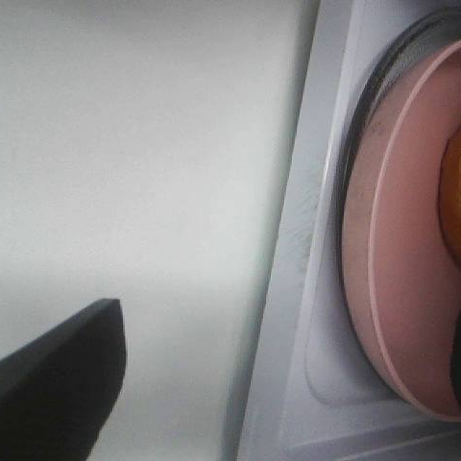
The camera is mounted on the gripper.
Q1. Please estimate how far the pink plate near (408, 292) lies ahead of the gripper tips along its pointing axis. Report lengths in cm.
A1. 13.7cm

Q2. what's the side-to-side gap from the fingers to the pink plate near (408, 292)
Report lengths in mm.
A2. Right 61mm

